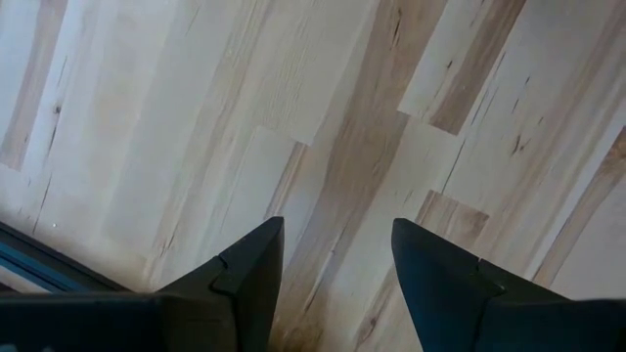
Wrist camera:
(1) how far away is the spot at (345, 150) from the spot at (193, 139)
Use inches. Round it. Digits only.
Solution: 5
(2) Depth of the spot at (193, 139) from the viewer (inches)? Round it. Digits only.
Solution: 10
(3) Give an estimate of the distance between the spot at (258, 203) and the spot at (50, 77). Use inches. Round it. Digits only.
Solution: 8
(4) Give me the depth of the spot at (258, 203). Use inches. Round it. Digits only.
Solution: 10
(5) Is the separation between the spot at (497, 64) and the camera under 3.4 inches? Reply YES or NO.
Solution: NO
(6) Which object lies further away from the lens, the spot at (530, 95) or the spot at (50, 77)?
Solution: spot at (50, 77)
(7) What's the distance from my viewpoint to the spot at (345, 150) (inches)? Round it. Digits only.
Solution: 9
